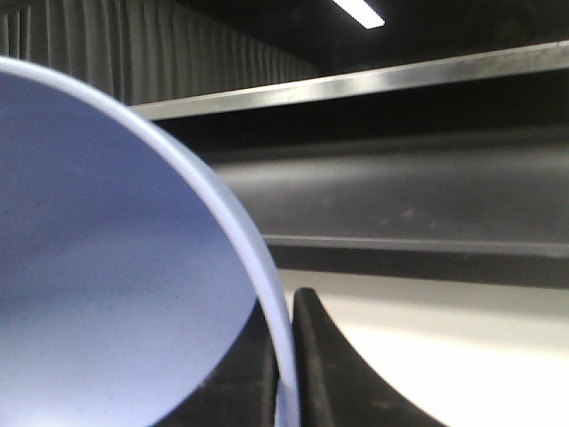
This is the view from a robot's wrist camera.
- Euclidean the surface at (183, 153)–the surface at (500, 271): 237 millimetres
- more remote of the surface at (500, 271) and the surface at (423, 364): the surface at (423, 364)
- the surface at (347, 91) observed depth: 300 millimetres
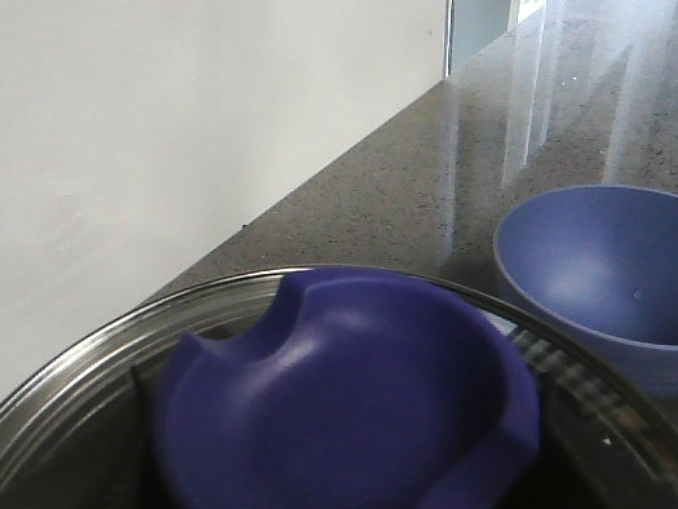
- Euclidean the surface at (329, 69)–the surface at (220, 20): 149 millimetres
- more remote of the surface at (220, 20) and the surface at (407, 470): the surface at (220, 20)
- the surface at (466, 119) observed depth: 663 millimetres
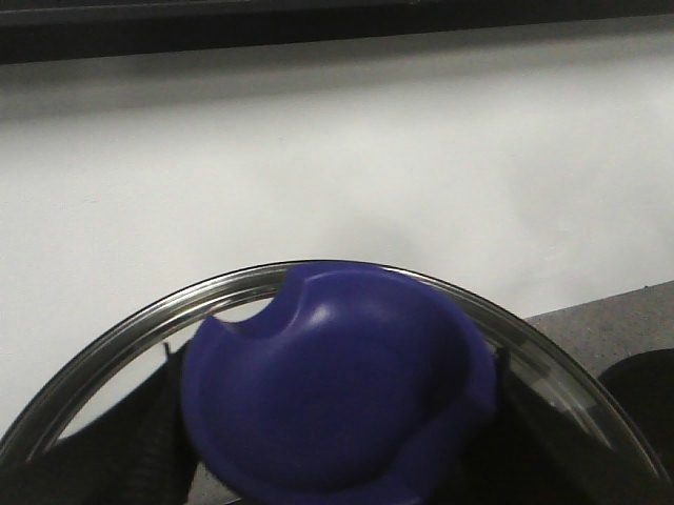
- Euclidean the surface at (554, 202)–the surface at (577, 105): 90 millimetres
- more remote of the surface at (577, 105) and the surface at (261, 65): the surface at (577, 105)
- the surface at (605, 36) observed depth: 404 millimetres
